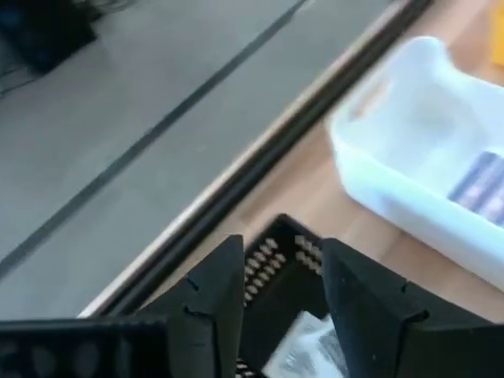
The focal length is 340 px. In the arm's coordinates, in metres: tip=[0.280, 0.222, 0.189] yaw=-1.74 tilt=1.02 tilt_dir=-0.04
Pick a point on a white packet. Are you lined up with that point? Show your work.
White packet: at (305, 341)
Going straight down, the gripper lands at: (319, 360)
Gap right in the picture ≈ -0.009 m
Gap up in the picture ≈ 0.013 m
Picture right, in the arm's axes = (cos(yaw), sin(yaw)) = (cos(-1.74), sin(-1.74)) = (-0.168, -0.986)
Picture up, in the arm's axes = (-sin(yaw), cos(yaw)) = (0.986, -0.168)
Move = gap right × picture right + gap up × picture up = -0.009 × (-0.168, -0.986) + 0.013 × (0.986, -0.168) = (0.014, 0.007) m
New position = tip + move = (0.280, 0.222) + (0.014, 0.007) = (0.294, 0.229) m
Length of the move = √(0.014² + 0.007²) = 0.016 m
Lined up (within 0.02 m)? 0.016 < 0.02, so yes
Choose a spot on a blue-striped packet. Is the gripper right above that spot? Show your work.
Blue-striped packet: at (500, 189)
Going straight down, the gripper lands at: (319, 360)
Gap right in the picture ≈ 0.163 m
Gap up in the picture ≈ 0.121 m
Picture right, in the arm's axes = (cos(yaw), sin(yaw)) = (cos(-1.74), sin(-1.74)) = (-0.168, -0.986)
Picture up, in the arm's axes = (-sin(yaw), cos(yaw)) = (0.986, -0.168)
Move = gap right × picture right + gap up × picture up = 0.163 × (-0.168, -0.986) + 0.121 × (0.986, -0.168) = (0.092, -0.181) m
New position = tip + move = (0.280, 0.222) + (0.092, -0.181) = (0.372, 0.041) m
Length of the move = √(0.092² + (-0.181)²) = 0.203 m
Lined up (within 0.02 m)? 0.203 ≥ 0.02, so no
